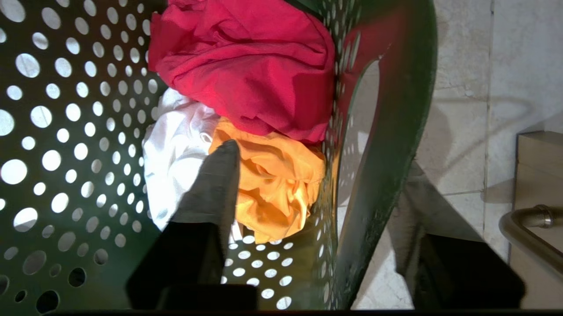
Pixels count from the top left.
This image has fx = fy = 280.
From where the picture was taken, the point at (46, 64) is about 6.4 in away.
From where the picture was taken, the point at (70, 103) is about 7.0 in away.
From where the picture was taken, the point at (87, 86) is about 7.4 in away.
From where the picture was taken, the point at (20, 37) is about 5.9 in away.
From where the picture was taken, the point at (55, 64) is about 6.6 in away.
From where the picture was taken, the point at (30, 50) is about 6.0 in away.
